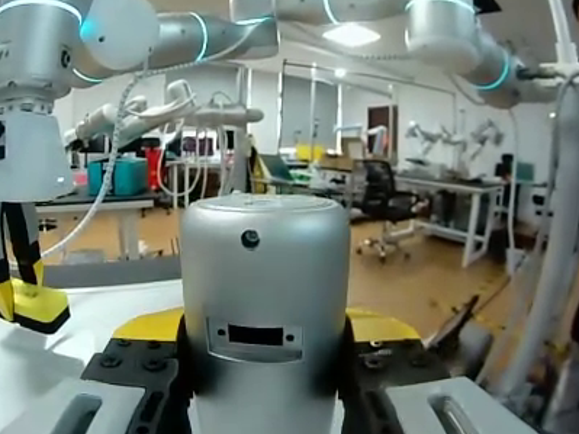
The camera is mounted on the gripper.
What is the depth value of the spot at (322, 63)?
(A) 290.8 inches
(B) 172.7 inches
B
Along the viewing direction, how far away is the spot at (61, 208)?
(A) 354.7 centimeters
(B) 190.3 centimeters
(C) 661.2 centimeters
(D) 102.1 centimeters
D
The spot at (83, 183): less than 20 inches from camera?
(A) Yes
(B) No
B
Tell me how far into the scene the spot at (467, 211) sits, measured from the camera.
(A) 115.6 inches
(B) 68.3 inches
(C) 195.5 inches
A
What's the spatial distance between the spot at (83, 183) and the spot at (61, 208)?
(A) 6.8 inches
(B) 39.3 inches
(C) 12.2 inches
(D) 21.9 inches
C
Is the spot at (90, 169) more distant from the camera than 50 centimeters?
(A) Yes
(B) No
A
